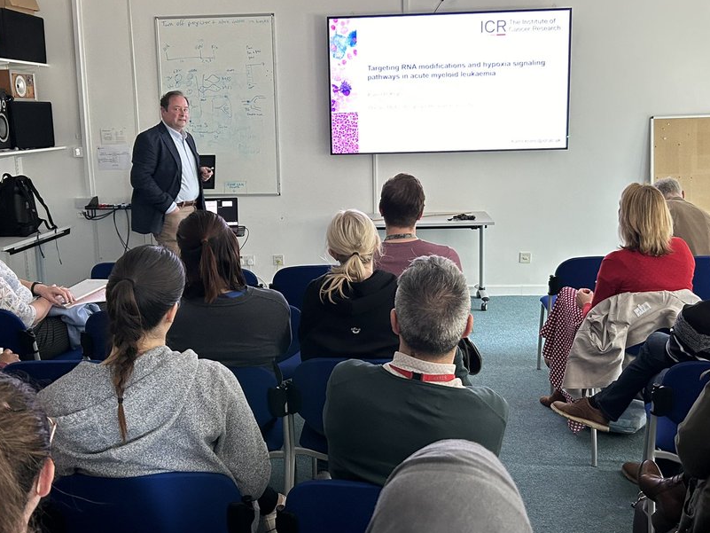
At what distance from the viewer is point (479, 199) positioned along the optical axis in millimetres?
6790

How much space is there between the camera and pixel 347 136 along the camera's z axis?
261 inches

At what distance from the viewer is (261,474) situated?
205 centimetres

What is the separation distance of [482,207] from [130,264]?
201 inches

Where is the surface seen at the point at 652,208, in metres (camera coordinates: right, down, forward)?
(1.29, -0.25, 3.33)

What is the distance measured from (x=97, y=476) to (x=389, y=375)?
710mm

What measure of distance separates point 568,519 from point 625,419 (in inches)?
38.0

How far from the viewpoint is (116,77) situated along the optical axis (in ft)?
21.9

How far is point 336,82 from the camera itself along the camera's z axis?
6.54 m

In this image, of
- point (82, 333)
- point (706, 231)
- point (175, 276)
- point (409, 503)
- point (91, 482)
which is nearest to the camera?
point (409, 503)

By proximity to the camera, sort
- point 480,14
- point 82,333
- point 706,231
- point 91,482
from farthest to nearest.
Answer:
point 480,14
point 706,231
point 82,333
point 91,482

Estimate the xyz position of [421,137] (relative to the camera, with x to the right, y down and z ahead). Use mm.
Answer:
(574, -1120, 6602)

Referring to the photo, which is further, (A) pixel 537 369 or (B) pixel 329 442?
(A) pixel 537 369

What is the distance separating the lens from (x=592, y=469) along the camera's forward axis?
11.4 feet

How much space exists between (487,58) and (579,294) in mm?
3128

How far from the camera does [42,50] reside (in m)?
6.53

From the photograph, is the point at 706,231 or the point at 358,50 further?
the point at 358,50

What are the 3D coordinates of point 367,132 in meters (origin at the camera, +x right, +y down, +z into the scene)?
(0.11, -1.16, 6.61)

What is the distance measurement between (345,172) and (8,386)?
18.7 ft

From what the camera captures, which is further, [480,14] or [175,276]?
[480,14]

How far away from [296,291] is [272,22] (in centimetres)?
329

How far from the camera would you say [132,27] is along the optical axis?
21.6 ft

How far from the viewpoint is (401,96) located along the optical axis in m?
6.52
